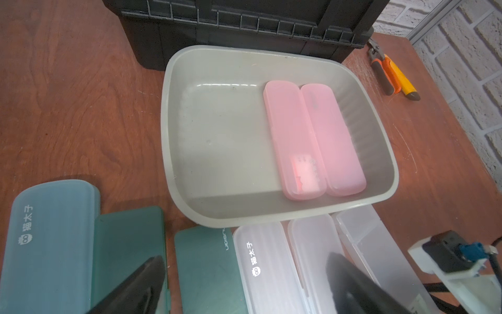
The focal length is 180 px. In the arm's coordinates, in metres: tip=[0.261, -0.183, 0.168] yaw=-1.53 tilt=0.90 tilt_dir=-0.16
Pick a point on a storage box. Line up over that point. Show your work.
Storage box: at (220, 166)
Going straight down, the gripper lands at: (220, 251)
Error right in the picture ≈ -0.005 m
Error up in the picture ≈ 0.110 m
Picture right, in the arm's axes = (cos(yaw), sin(yaw)) = (cos(-1.53), sin(-1.53)) = (0.041, -0.999)
Picture up, in the arm's axes = (-sin(yaw), cos(yaw)) = (0.999, 0.041)
Move = error right × picture right + error up × picture up = -0.005 × (0.041, -0.999) + 0.110 × (0.999, 0.041) = (0.110, 0.010) m
Target = tip + move = (0.261, -0.183) + (0.110, 0.010) = (0.371, -0.173) m
Length of the move = √(0.110² + 0.010²) = 0.110 m
Lined up before the move (within 0.02 m)? 0.110 ≥ 0.02, so no
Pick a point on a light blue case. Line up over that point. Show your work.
Light blue case: at (47, 258)
Going straight down, the gripper lands at: (220, 251)
Error right in the picture ≈ -0.177 m
Error up in the picture ≈ -0.005 m
Picture right, in the arm's axes = (cos(yaw), sin(yaw)) = (cos(-1.53), sin(-1.53)) = (0.041, -0.999)
Picture up, in the arm's axes = (-sin(yaw), cos(yaw)) = (0.999, 0.041)
Move = error right × picture right + error up × picture up = -0.177 × (0.041, -0.999) + (-0.005) × (0.999, 0.041) = (-0.012, 0.177) m
Target = tip + move = (0.261, -0.183) + (-0.012, 0.177) = (0.249, -0.006) m
Length of the move = √((-0.012)² + 0.177²) = 0.177 m
Lined up before the move (within 0.02 m)? 0.177 ≥ 0.02, so no
